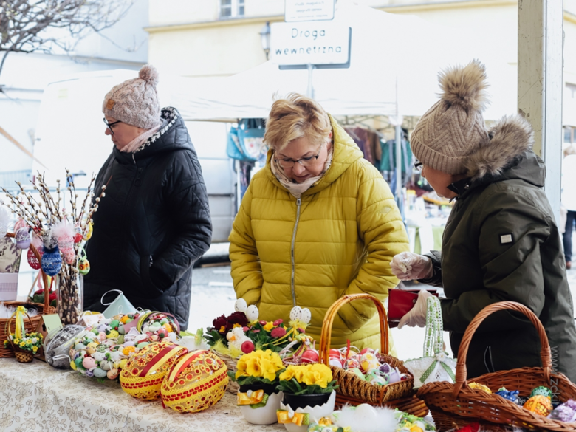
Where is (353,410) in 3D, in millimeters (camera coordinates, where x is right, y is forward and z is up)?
(134, 1258, -401)

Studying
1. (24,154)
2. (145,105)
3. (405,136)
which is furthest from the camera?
(24,154)

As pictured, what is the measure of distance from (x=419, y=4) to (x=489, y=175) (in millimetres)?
10350

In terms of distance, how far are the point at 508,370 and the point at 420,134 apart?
1.99 ft

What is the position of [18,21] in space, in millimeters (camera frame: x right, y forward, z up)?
(-3242, 7344, 2342)

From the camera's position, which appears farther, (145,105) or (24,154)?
(24,154)

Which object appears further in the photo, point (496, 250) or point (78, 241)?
point (78, 241)

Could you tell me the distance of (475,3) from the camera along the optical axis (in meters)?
10.6

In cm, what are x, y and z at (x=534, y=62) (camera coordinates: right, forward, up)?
(92, 229, 57)

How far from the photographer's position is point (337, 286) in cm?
195

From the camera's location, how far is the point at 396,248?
1.88 meters

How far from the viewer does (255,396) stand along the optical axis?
4.42ft

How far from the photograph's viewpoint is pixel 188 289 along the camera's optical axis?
2539 mm

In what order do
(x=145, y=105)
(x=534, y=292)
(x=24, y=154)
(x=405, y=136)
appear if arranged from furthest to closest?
(x=24, y=154) > (x=405, y=136) > (x=145, y=105) > (x=534, y=292)

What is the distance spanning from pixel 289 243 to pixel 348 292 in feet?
0.80

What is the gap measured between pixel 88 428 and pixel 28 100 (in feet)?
38.5

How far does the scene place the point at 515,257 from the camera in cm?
136

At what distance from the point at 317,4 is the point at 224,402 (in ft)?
11.2

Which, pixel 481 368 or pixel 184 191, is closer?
pixel 481 368

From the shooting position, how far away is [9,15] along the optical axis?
7.28 metres

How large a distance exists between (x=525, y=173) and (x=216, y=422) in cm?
95

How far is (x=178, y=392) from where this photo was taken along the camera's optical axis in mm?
1430

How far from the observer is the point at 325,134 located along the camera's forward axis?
1.88 m
